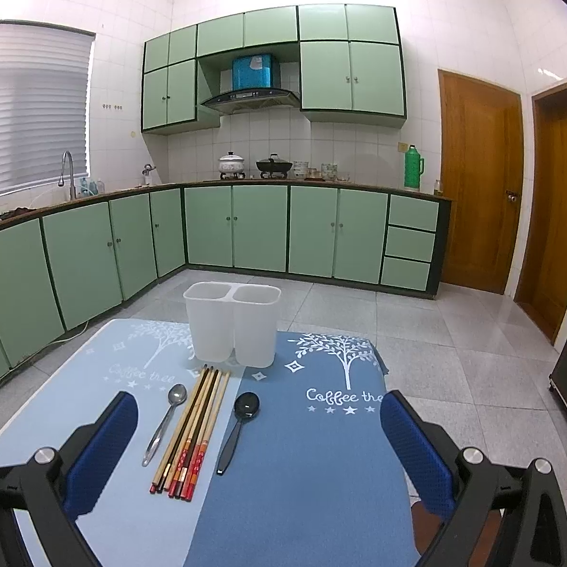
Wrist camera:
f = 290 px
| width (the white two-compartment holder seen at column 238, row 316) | 14.4 centimeters |
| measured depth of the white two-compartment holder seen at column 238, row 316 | 45.0 centimeters |
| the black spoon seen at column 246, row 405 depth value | 39.7 centimeters |
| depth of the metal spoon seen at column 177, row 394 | 42.1 centimeters |
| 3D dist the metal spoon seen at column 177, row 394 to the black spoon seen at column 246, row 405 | 10.9 centimeters |
